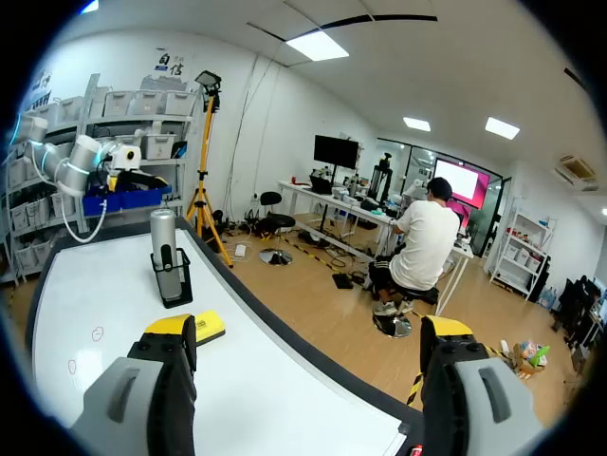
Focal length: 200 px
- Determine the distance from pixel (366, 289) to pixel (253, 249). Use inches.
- 53.0 in
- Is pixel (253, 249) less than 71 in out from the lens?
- No
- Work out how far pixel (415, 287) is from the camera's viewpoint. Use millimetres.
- 1226 mm
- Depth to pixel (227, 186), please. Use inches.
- 101.9 in
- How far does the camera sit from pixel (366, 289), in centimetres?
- 194.5 cm
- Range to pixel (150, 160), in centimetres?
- 129.0 cm
